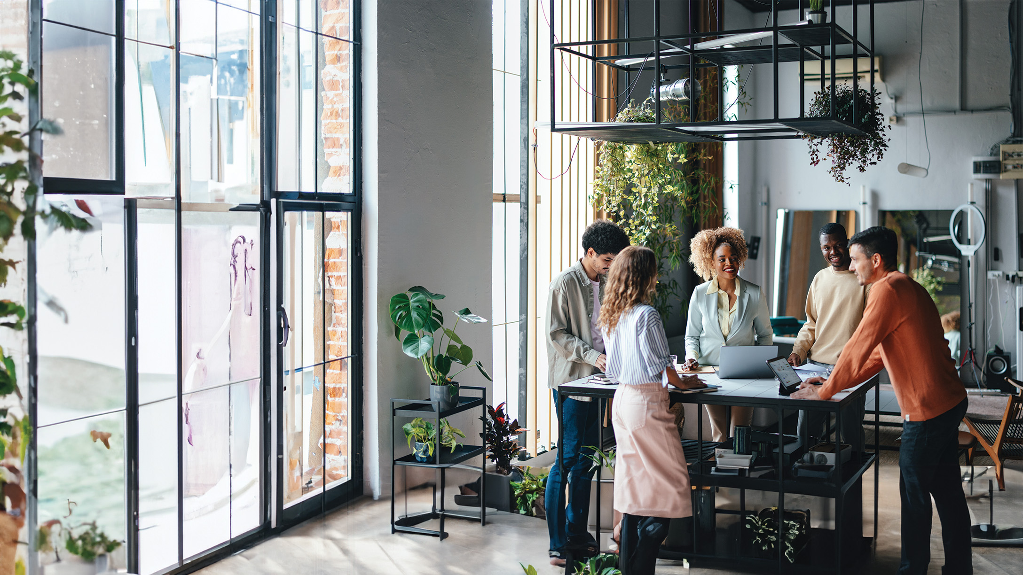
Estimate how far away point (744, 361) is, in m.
4.32
